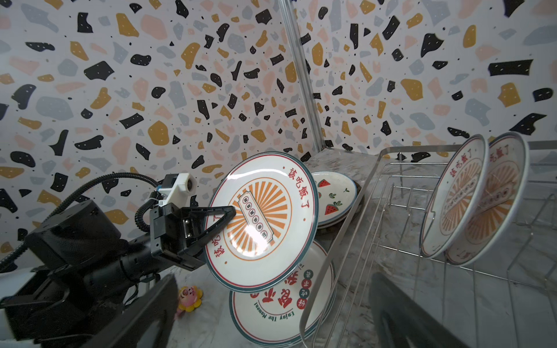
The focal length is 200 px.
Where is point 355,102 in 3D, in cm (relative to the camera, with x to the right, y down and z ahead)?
(26.8, -21.6, 63.9)

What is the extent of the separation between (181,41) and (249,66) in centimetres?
21.2

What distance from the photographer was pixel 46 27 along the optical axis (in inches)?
17.15

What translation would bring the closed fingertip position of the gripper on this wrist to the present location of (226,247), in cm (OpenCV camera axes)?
(-6.6, 4.8, 18.1)

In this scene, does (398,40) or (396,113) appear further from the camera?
(396,113)

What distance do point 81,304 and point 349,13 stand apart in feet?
2.535

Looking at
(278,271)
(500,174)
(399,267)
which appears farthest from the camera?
(399,267)

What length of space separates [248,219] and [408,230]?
1.041 ft

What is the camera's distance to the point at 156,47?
1.764 ft

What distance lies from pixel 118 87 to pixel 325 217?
61.4cm

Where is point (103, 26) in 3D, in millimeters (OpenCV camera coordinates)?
(-422, -337, 480)

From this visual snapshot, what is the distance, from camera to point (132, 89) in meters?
0.528

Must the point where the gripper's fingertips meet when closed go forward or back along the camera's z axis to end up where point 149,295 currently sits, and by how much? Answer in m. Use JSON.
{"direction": "back", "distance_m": 0.017}

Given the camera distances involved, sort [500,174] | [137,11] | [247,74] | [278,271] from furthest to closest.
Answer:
[247,74]
[137,11]
[500,174]
[278,271]

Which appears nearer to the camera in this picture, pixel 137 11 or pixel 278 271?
pixel 278 271

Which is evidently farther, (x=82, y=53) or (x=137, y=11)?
(x=137, y=11)

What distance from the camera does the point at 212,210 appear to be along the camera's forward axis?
295 mm

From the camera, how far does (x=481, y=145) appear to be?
0.249 m

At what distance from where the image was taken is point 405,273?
0.317 metres

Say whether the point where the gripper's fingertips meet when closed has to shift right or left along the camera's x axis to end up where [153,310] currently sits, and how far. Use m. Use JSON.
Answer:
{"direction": "left", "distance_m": 0.045}

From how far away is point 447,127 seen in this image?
18.43 inches

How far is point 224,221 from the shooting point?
0.288m

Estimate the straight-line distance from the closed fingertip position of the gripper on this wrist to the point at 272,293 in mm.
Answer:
299

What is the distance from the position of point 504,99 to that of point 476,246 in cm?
33.8

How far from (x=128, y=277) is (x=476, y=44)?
0.692 metres

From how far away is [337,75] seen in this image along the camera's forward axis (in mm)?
650

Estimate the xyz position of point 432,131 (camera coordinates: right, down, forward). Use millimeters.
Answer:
(406, -99, 498)
